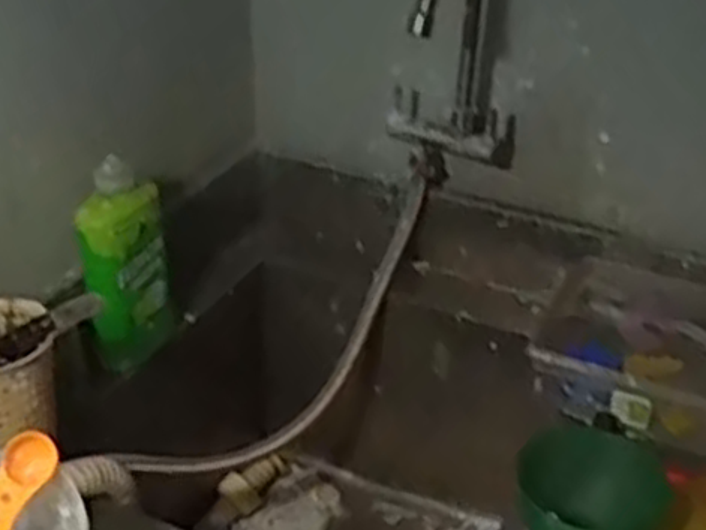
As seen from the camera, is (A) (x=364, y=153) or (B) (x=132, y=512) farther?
(A) (x=364, y=153)

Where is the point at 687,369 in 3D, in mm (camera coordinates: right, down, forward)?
(329, 103, 1014)

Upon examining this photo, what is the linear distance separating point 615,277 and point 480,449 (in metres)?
0.26

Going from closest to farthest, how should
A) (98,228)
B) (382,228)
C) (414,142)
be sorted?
1. (98,228)
2. (414,142)
3. (382,228)

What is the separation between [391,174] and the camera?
1.16 m

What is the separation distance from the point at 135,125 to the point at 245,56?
0.648 feet

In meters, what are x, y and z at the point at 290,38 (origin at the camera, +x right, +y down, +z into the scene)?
(-0.072, -0.259, 1.179)

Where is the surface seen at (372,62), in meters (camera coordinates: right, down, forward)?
(0.022, -0.225, 1.143)

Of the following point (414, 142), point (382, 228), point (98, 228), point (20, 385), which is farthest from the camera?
point (382, 228)

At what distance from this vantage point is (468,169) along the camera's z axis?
1.14 meters

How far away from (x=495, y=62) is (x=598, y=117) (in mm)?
122

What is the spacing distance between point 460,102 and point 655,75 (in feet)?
0.64

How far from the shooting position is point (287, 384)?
50.16 inches

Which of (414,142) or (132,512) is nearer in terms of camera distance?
(132,512)

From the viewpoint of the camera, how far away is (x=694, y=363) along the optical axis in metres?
1.01

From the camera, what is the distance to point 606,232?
3.479 feet

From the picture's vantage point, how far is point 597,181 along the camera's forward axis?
1083 mm

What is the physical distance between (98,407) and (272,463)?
0.973ft

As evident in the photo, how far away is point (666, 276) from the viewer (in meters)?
1.04

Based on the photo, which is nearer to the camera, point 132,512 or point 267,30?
point 132,512

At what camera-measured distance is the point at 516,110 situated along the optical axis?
107.8cm

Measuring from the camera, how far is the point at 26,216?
0.99 m

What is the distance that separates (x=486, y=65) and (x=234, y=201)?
0.37 meters
